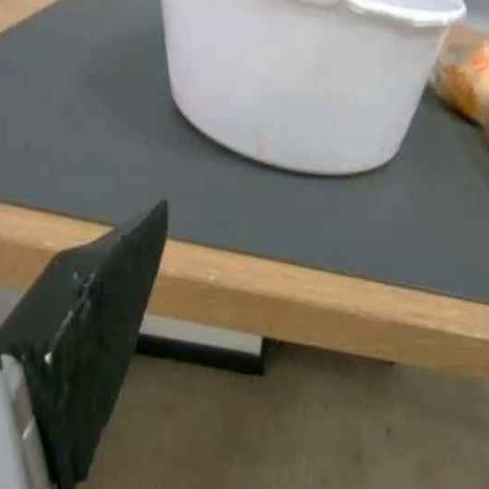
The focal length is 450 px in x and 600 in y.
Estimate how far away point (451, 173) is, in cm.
35.8
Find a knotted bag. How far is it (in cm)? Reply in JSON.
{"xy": [486, 77], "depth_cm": 42.8}
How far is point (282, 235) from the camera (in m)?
0.26
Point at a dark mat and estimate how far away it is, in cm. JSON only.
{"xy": [47, 128], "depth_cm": 28.6}
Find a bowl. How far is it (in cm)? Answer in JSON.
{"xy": [303, 54], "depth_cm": 26.0}
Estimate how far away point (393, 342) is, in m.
0.24
